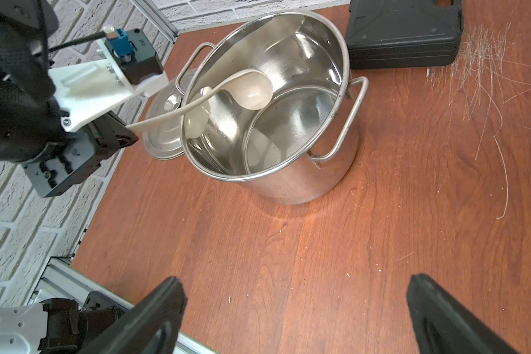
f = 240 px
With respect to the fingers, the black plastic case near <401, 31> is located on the right.
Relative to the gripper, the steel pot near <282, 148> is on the left.
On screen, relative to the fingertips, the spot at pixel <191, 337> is lower.
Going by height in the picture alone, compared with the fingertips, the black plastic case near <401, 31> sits higher.
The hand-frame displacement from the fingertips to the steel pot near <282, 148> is 35 mm left, 109 mm down and 363 mm forward.
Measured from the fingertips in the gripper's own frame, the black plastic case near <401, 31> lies 173 mm right, 87 mm up and 388 mm forward.
